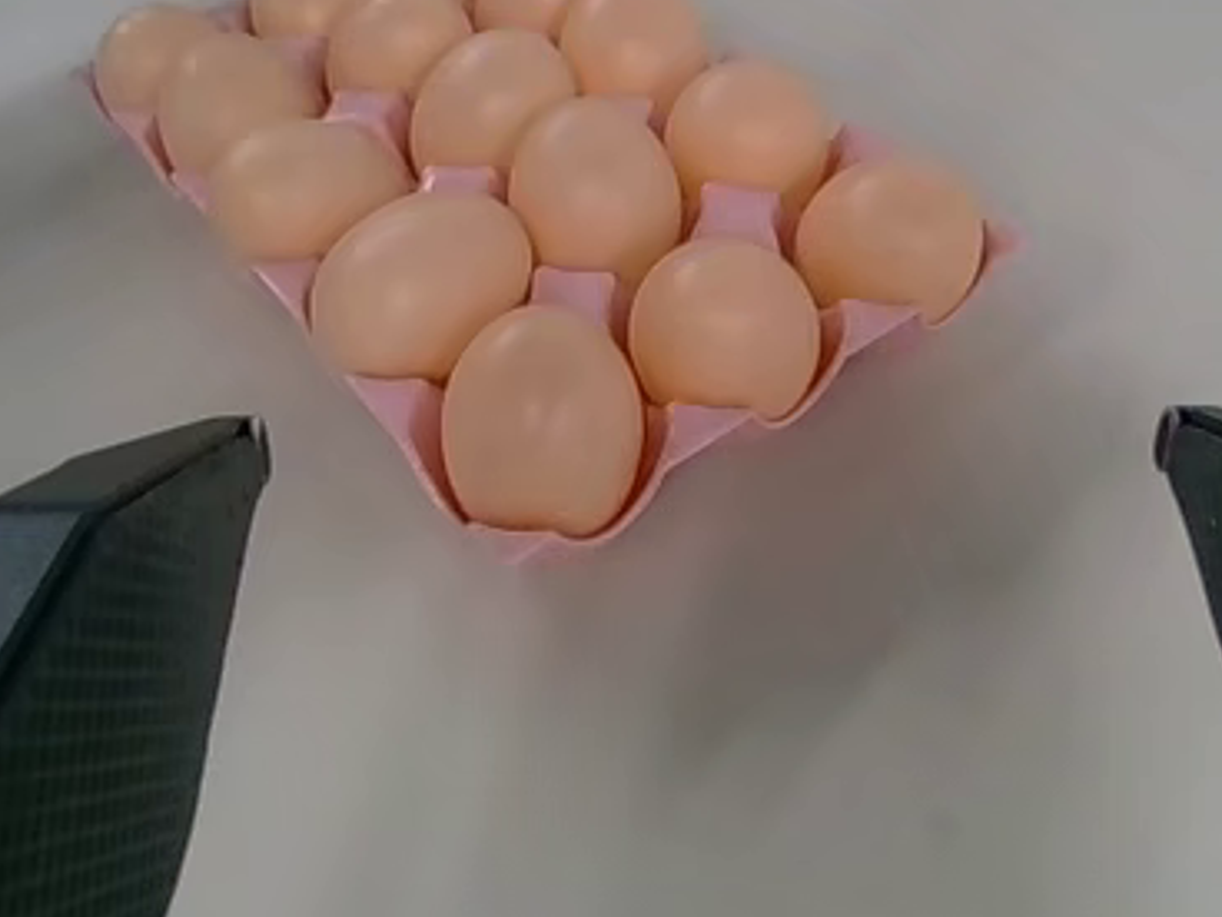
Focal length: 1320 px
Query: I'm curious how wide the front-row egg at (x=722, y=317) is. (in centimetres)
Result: ~3.8 cm
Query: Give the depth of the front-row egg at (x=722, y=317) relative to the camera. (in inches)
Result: ~10.4 in
